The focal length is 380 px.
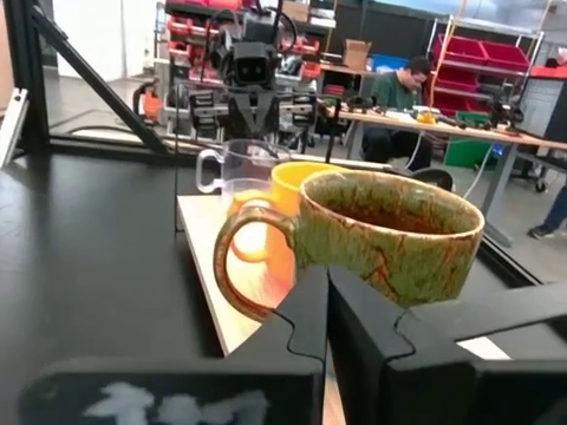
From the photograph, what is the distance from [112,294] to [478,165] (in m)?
4.21

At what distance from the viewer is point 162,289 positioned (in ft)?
1.20

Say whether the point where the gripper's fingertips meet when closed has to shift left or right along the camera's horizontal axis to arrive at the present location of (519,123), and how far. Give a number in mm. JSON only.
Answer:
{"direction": "right", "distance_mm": 1537}

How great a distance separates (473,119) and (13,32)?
269.5 centimetres

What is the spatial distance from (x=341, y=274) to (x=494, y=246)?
1.692 ft

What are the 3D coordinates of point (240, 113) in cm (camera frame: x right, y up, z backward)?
(-5.9, 13.5, -52.5)

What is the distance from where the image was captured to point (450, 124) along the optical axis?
2374 millimetres

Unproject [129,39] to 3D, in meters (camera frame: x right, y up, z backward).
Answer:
(-1.727, 1.937, -4.267)

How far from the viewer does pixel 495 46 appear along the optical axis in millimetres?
4041

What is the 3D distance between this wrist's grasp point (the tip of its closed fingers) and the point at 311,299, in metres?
0.03

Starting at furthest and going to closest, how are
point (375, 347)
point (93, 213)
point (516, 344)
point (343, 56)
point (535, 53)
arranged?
point (535, 53)
point (343, 56)
point (93, 213)
point (516, 344)
point (375, 347)

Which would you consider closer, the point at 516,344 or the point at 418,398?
the point at 418,398

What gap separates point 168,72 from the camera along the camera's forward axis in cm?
227.3

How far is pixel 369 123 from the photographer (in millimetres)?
2717

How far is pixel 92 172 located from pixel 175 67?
1785 millimetres

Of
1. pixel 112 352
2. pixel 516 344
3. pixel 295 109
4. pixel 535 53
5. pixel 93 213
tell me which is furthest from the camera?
pixel 535 53

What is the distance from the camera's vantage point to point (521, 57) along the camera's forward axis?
410.6 centimetres

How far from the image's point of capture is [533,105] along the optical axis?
2.37 meters

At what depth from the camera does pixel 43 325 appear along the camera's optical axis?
30.2 cm

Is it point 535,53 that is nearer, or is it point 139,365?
point 139,365

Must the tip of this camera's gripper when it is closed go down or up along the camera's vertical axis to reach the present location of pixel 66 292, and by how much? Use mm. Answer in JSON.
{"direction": "down", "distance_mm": 53}

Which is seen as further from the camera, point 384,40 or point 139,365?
point 384,40

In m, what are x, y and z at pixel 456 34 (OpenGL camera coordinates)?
(1.903, 1.956, -4.143)

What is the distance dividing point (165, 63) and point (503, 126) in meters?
2.23

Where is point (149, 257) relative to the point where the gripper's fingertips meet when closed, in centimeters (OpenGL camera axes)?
(-15.7, -3.0, -30.5)

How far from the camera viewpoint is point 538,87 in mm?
2365
